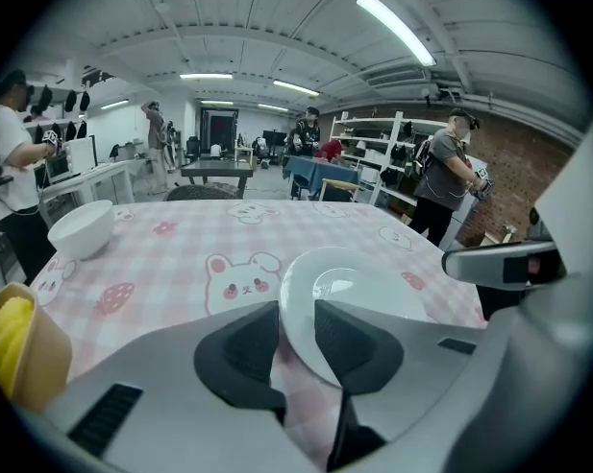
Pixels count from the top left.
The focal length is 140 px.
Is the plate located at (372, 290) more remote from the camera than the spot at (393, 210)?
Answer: no
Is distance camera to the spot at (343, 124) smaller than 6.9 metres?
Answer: yes
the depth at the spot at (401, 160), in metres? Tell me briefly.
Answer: The estimated depth of the spot at (401, 160) from the camera is 1.948 metres.
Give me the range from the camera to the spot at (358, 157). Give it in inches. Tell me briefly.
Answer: Relative to the camera, the spot at (358, 157) sits at a depth of 107.5 inches.
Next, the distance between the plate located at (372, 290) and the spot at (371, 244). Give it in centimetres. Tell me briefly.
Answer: The straight-line distance between the plate located at (372, 290) and the spot at (371, 244) is 11.8 centimetres.
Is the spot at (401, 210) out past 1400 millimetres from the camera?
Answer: yes
